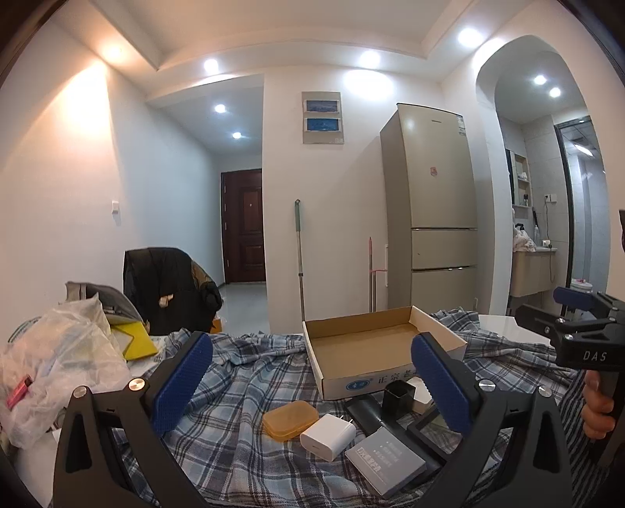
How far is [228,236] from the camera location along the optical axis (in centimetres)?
434.8

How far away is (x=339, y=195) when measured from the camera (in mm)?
1765

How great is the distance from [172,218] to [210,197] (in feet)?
4.64

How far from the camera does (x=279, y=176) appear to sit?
68.36 inches

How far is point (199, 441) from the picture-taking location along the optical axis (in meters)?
0.19

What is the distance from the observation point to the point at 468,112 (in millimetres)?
1406

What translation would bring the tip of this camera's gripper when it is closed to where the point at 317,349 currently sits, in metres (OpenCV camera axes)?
(0.010, 0.120, 0.288)

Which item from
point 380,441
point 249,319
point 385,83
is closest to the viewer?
point 380,441

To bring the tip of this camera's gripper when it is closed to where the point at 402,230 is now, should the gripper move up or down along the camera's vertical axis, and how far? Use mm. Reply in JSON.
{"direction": "up", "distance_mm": 254}

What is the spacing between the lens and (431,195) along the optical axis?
1.29 meters

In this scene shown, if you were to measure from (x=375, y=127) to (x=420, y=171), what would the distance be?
2.364 feet

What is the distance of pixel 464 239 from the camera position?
1.33 m

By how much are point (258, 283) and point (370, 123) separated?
11.256 feet

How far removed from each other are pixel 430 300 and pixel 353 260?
664 millimetres

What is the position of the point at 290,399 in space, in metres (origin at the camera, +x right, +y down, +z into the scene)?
(-0.029, 0.184, 0.289)

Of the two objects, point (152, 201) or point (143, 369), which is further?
point (152, 201)

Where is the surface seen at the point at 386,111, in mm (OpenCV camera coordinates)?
(631, -1306, 1682)

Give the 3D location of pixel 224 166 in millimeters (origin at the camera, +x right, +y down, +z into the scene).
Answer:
(-1689, -1889, 4156)

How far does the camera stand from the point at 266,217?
176.6 centimetres

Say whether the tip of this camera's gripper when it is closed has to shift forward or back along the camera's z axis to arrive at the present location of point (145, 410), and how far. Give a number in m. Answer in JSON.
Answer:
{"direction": "back", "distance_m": 0.079}

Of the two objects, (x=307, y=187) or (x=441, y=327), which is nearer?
(x=441, y=327)

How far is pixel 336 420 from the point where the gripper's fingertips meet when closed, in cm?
15.8

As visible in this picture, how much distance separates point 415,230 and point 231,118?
8.660 ft

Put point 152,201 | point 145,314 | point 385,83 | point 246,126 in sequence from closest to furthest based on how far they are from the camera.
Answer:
point 145,314, point 385,83, point 152,201, point 246,126

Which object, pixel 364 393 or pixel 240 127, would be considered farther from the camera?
pixel 240 127

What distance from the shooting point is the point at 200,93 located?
1.76 m

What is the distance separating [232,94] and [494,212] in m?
2.67
